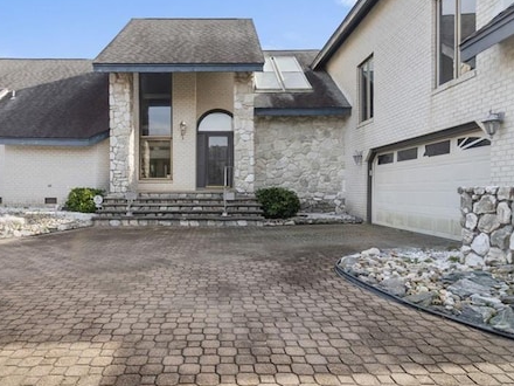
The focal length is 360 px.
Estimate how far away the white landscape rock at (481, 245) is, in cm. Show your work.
Opposite edges: (487, 235), (475, 253)
Actual size ≈ 29.4 cm
Apparent size = √((487 - 475)² + (253 - 235)²) = 22 px
Distance from the camera = focal length × actual size / apparent size = 360 × 29.4 / 22 = 481.1 cm
